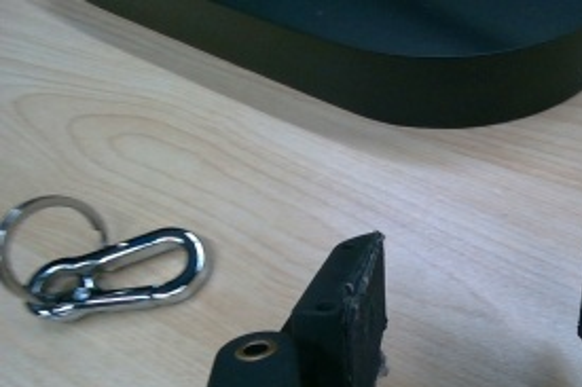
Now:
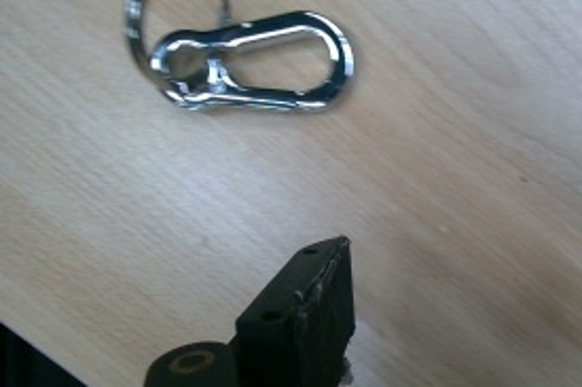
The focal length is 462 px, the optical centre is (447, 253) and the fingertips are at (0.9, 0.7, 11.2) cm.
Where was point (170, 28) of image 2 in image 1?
[45, 261]
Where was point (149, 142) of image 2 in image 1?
[11, 363]
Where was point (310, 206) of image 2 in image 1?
out of view
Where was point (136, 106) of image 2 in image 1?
[2, 332]
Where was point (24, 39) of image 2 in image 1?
out of view
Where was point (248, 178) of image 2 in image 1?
[103, 374]
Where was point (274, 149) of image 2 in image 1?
[131, 342]
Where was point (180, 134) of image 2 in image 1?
[44, 348]
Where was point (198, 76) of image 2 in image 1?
[67, 292]
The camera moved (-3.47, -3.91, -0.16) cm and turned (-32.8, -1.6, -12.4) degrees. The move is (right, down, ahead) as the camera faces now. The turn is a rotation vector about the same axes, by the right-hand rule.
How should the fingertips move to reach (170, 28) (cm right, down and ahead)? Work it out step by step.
Same point in image 1: (45, 261)
Lens distortion: small
With the camera's turn undone = (45, 261) rotated by (32.8, 1.6, 12.4) degrees = (15, -143)
Parallax in y = -143 - 28 = -171 px
Pixels from centre = -143 - 253 = -396 px
Depth = (focal length * move down - pixels from centre * move ahead) / parallax = (462 * (-3.91) - (-396) * (-0.16)) / (-171) = (-1806.42 - 63.36) / (-171) = -1869.78 / (-171) = 10.9 cm
Right of the camera = (x - centre x) * depth / focal length = (170 - 447) * 10.9 / 462 = -6.5 cm
Down from the camera = (y - centre y) * depth / focal length = (28 - 253) * 10.9 / 462 = -5.3 cm
From the fingertips = (right, down, depth) - fingertips = (-6.5, -5.3, 10.9) - (0.9, 0.7, 11.2) = (-7.4, -6.0, -0.3) cm
Between the fingers? no
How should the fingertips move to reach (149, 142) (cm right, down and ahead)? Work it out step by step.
Same point in image 1: (11, 363)
Lens distortion: small
With the camera's turn undone = (11, 363) rotated by (32.8, 1.6, 12.4) degrees = (12, -12)
Parallax in y = -12 - 142 = -154 px
Pixels from centre = -12 - 253 = -265 px
Depth = (focal length * move down - pixels from centre * move ahead) / parallax = (462 * (-3.91) - (-265) * (-0.16)) / (-154) = (-1806.42 - 42.4) / (-154) = -1848.82 / (-154) = 12.0 cm
Right of the camera = (x - centre x) * depth / focal length = (149 - 447) * 12.0 / 462 = -7.7 cm
Down from the camera = (y - centre y) * depth / focal length = (142 - 253) * 12.0 / 462 = -2.9 cm
From the fingertips = (right, down, depth) - fingertips = (-7.7, -2.9, 12.0) - (0.9, 0.7, 11.2) = (-8.6, -3.6, 0.8) cm
Between the fingers? no
